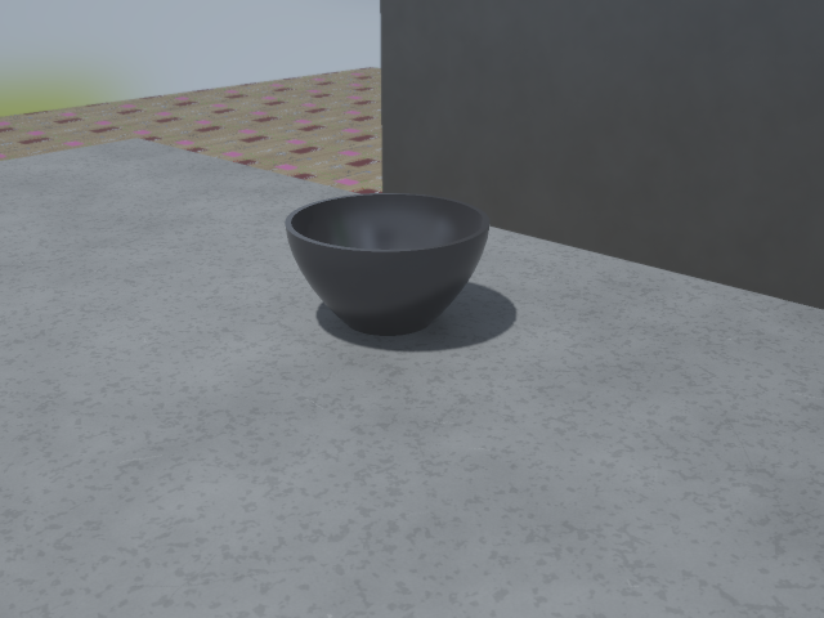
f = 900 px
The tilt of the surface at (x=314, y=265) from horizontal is 74°.
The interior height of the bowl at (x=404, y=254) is 1.9 inches.
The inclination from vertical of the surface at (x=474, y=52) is 0°.
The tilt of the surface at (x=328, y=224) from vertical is 16°.
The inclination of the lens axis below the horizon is 22°.
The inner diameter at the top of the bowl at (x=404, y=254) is 3.7 inches.
